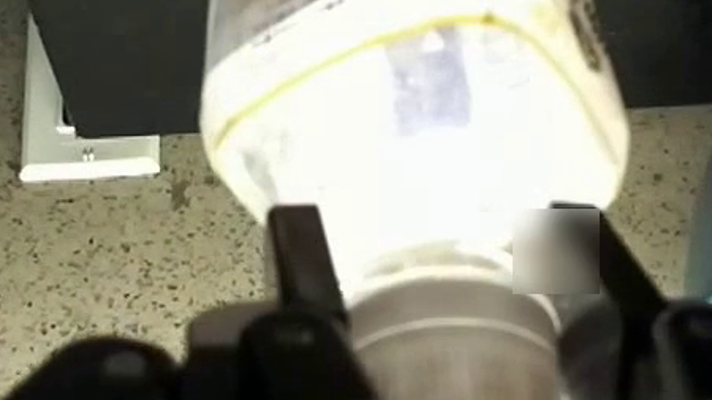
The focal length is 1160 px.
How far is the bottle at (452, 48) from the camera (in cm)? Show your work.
Real size ≈ 6.6 cm
Edges: (199, 121), (594, 8)
Apparent size = √((594 - 199)² + (121 - 8)²) = 411 px
Distance from the camera = focal length · real size / apparent size = 1160 · 6.6 / 411 = 18.6 cm
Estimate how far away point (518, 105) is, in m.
0.168
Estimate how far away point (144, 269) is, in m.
0.549
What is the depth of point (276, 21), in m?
0.181
